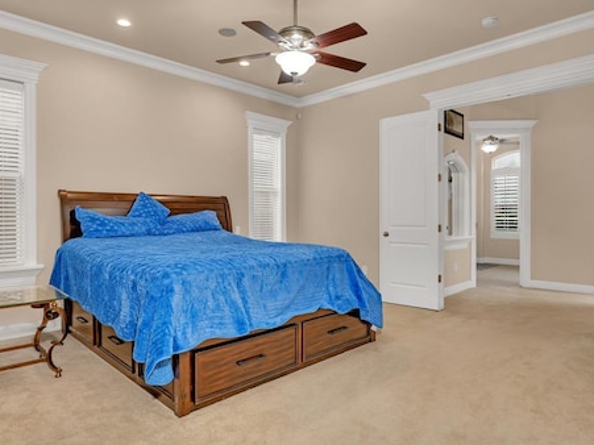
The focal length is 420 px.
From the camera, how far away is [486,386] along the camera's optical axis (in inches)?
108

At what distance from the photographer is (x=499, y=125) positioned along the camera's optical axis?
7090mm

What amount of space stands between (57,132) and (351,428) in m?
3.76

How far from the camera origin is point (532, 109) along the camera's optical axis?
704cm

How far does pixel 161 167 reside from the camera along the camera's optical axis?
15.8ft

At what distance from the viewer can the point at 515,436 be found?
2.12 metres

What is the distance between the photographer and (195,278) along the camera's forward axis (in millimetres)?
2403

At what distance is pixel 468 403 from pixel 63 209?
3.80m

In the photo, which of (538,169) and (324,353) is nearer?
(324,353)

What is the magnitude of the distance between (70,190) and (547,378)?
14.4 feet

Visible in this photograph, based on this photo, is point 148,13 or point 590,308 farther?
point 590,308

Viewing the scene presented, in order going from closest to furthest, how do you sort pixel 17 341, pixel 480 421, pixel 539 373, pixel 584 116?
pixel 480 421, pixel 539 373, pixel 17 341, pixel 584 116

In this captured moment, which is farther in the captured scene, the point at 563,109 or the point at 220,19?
the point at 563,109

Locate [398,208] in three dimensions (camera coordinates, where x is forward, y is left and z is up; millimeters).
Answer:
(5279, -1261, 168)

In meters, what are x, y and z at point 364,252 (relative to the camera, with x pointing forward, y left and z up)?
(5.72, -0.91, -0.41)

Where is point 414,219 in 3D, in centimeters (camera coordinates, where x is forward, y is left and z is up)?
(511, -141, 3)

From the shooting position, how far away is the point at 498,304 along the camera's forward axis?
5367mm

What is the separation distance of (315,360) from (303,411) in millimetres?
736

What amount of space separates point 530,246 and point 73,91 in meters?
6.86

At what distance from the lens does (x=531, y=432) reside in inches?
85.2

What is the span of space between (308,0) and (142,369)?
3106 mm

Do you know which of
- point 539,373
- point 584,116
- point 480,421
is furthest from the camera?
point 584,116

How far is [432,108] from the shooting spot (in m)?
5.00
